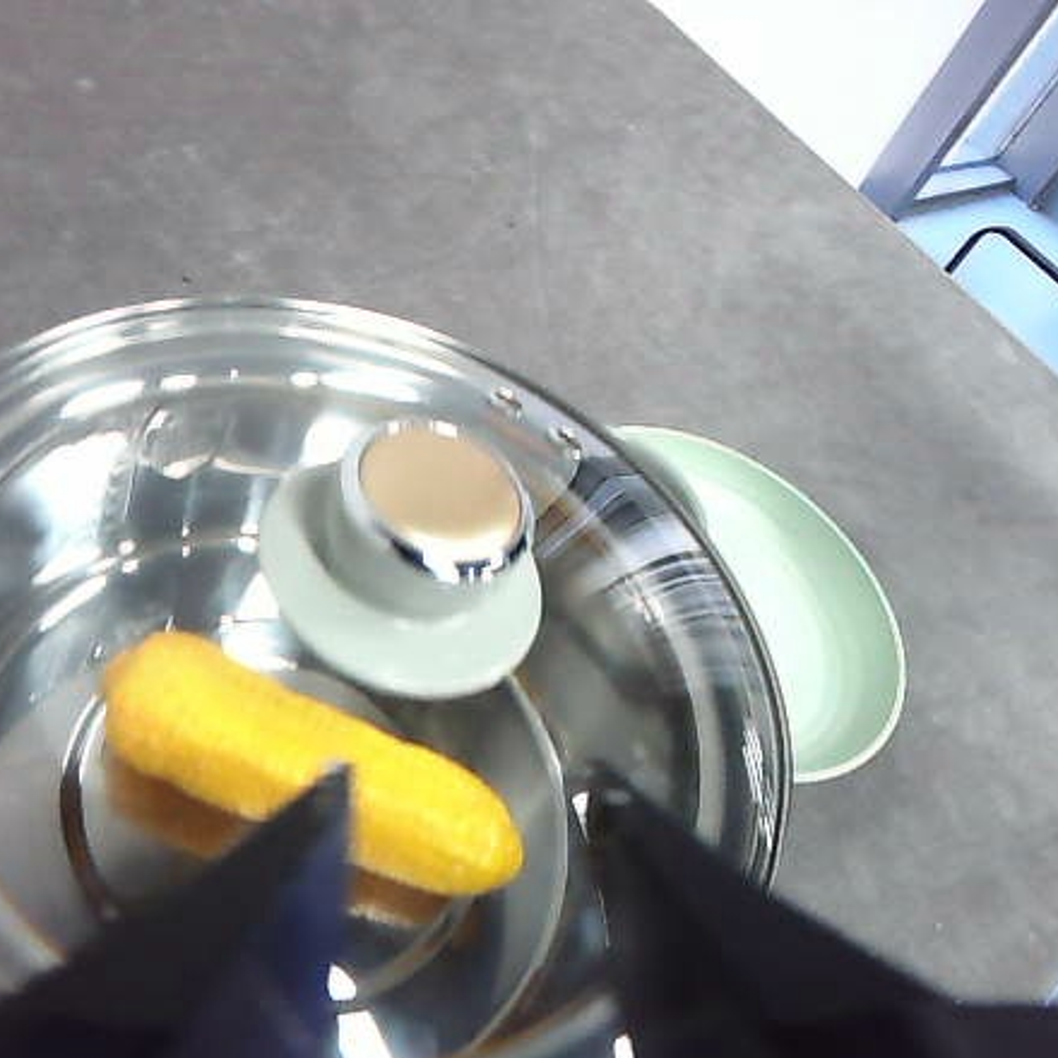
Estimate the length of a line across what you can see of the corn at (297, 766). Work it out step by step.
Actual size: about 13.1 cm
Endpoints: (107, 673), (515, 874)
Size in pixels = sqrt((515 - 107)^2 + (874 - 673)^2) = 455 px
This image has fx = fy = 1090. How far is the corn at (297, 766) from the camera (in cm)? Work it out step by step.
Depth = focal length * actual size / size in pixels = 1090 * 13.1 / 455 = 31.4 cm
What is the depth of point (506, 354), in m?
0.60
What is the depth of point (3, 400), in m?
0.28
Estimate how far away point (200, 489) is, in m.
0.34
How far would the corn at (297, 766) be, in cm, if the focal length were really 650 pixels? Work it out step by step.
Depth = focal length * actual size / size in pixels = 650 * 13.1 / 455 = 18.7 cm
